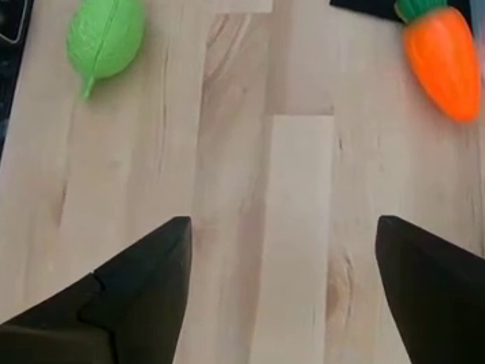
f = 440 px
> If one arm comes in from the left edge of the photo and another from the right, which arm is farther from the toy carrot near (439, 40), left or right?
Left.
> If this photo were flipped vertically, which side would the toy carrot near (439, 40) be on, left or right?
Right.
